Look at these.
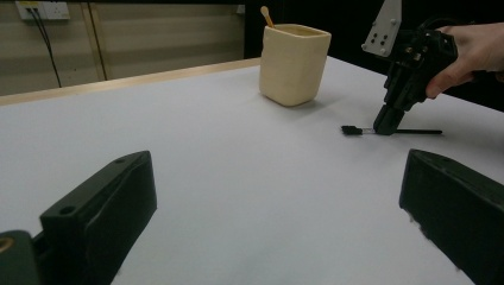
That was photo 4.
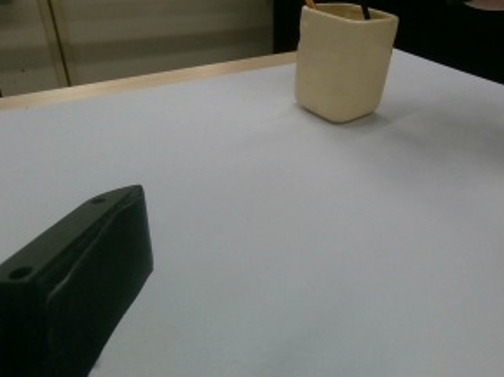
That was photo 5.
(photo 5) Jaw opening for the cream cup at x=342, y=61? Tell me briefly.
Maybe 10.1 cm.
